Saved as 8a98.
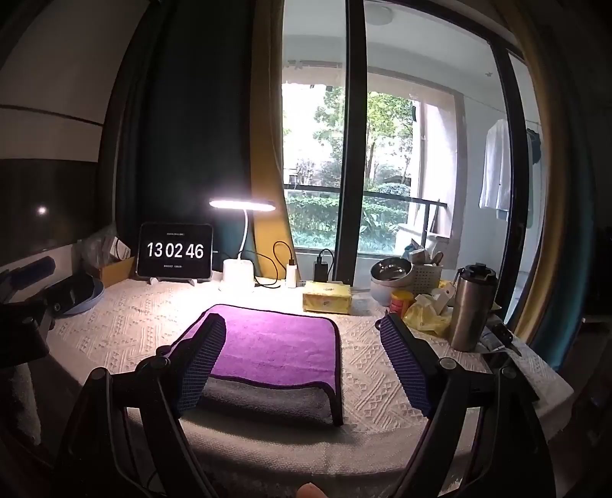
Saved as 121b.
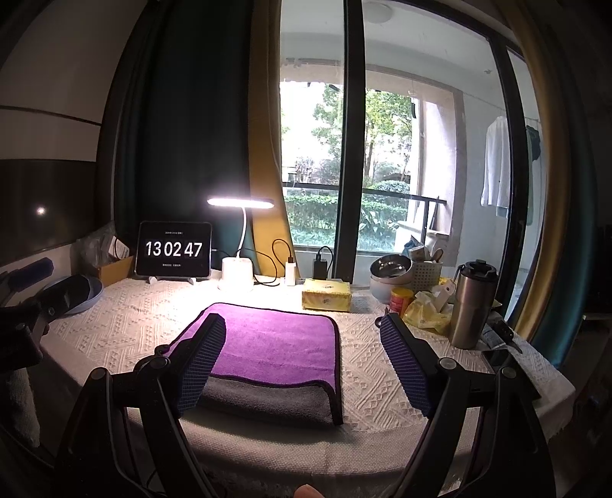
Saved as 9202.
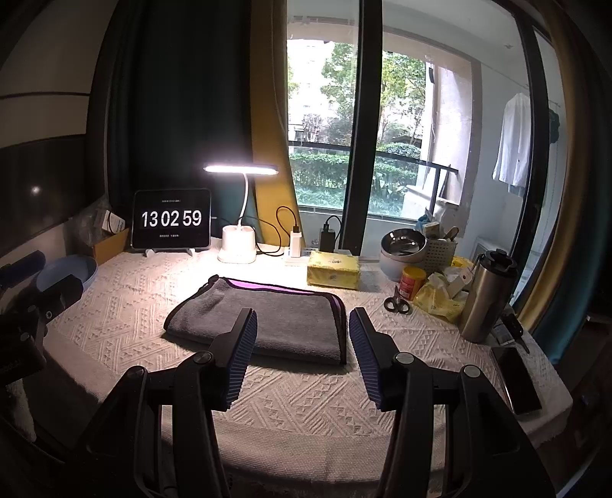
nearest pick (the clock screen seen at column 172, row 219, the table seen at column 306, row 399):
the table
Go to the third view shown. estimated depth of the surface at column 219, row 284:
457 millimeters
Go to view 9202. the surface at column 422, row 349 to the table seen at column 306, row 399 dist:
218 millimeters
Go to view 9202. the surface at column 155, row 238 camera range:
587 millimeters
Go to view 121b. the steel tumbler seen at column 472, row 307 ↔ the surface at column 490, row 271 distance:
74 millimeters
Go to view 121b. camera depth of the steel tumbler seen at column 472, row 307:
350 millimeters
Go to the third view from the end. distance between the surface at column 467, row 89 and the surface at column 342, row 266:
2642 millimeters
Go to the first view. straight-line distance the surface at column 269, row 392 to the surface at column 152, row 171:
770 millimeters
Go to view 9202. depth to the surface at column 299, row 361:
327 millimeters
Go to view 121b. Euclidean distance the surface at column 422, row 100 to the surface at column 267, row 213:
2467 millimeters
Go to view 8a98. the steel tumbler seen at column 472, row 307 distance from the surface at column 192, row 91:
957 millimeters
